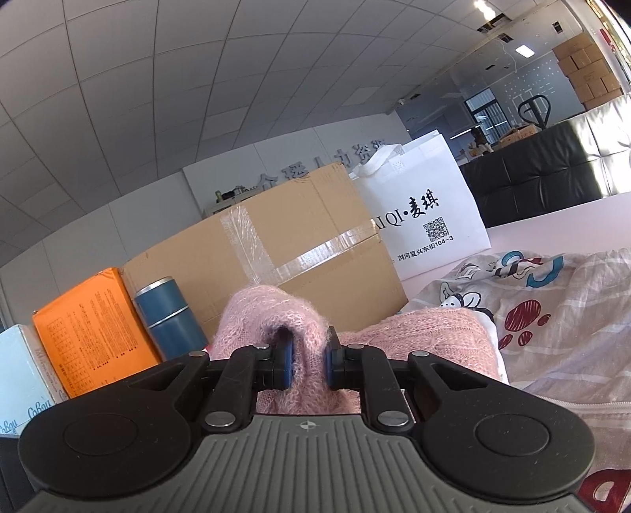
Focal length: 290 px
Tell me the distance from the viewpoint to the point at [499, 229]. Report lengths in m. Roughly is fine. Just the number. 0.6
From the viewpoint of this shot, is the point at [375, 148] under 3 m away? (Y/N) N.
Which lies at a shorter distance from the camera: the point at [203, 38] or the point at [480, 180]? point at [480, 180]
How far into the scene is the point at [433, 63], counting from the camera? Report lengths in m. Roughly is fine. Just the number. 3.7
